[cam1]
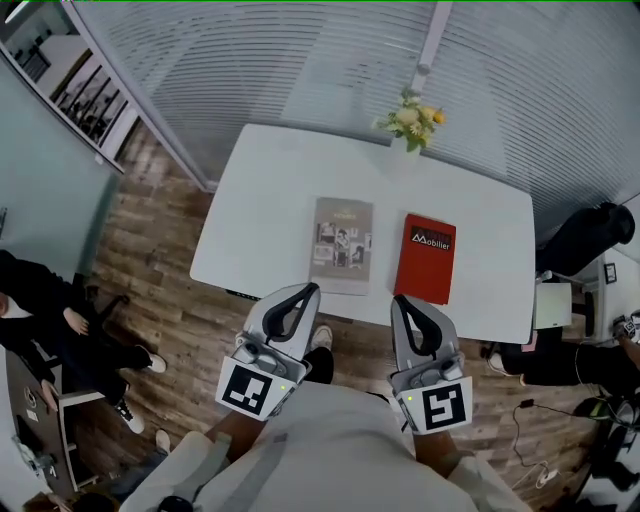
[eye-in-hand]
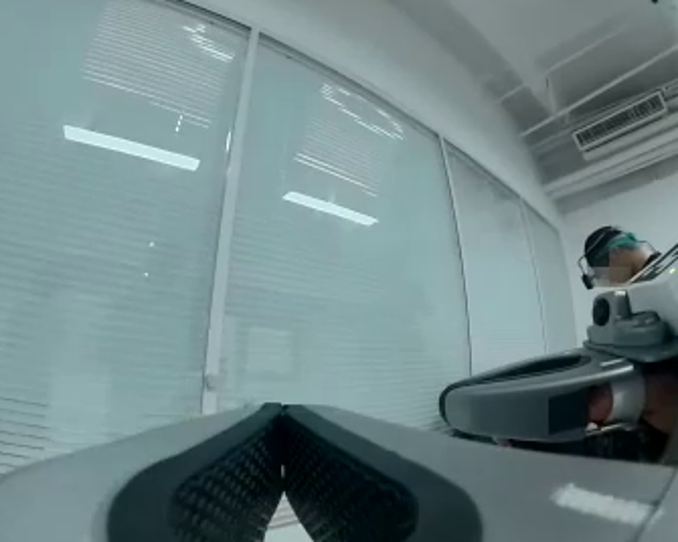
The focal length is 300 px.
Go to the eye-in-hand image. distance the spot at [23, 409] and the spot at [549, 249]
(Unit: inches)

124.8 inches

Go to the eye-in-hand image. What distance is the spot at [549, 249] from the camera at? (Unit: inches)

95.5 inches

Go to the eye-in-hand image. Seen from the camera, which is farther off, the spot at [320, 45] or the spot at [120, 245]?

The spot at [320, 45]

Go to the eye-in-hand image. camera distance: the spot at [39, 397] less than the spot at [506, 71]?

Yes

